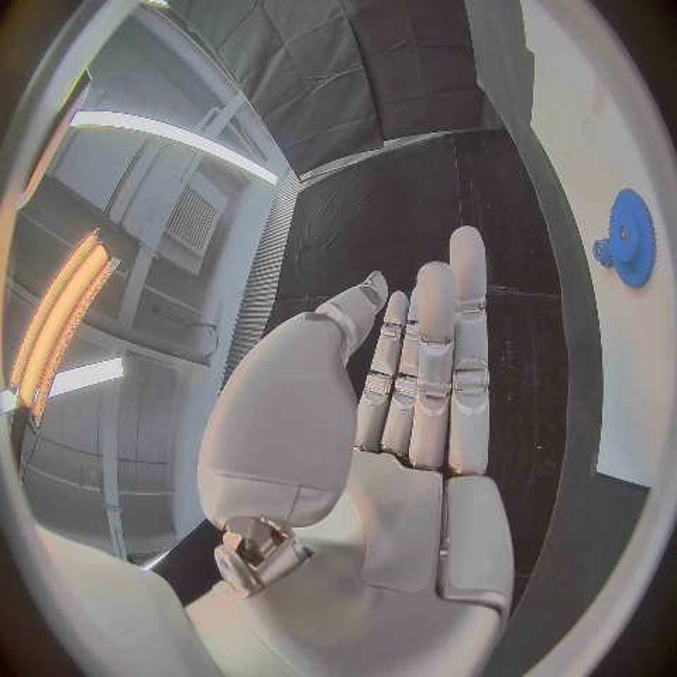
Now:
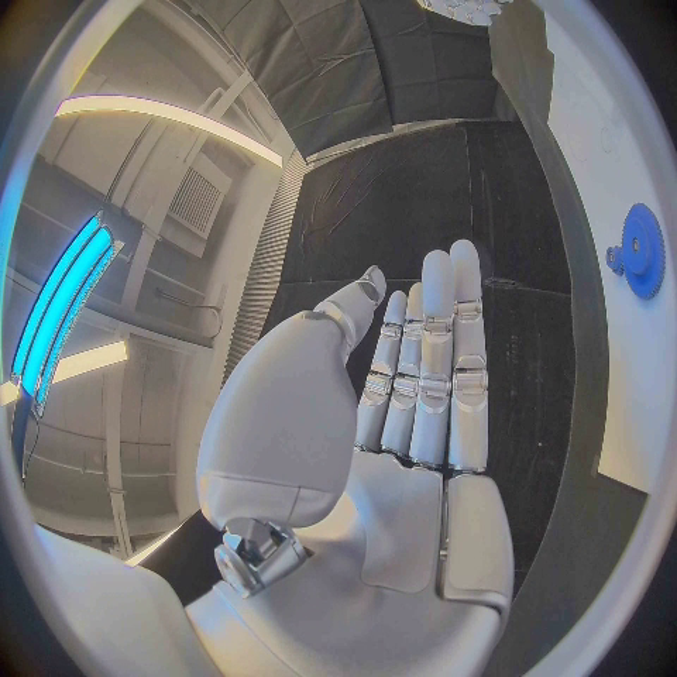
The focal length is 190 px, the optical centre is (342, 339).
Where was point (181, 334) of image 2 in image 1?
[178, 352]
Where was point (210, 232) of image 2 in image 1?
[207, 249]
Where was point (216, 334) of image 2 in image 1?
[213, 352]
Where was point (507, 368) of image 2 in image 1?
[502, 374]
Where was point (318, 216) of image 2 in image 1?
[312, 233]
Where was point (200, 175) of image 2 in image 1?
[197, 194]
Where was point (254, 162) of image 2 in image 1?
[249, 181]
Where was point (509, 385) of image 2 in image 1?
[506, 391]
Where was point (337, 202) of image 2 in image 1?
[331, 219]
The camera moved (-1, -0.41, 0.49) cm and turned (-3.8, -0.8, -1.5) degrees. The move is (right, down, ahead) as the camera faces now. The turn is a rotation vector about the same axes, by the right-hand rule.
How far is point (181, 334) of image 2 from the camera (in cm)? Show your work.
Same point in image 1: (178, 352)
Lens distortion: too large to triangulate
Depth ≈ 117.6 cm
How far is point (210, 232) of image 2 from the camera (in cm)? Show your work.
Same point in image 1: (207, 249)
Lens distortion: too large to triangulate
Depth ≈ 143.0 cm
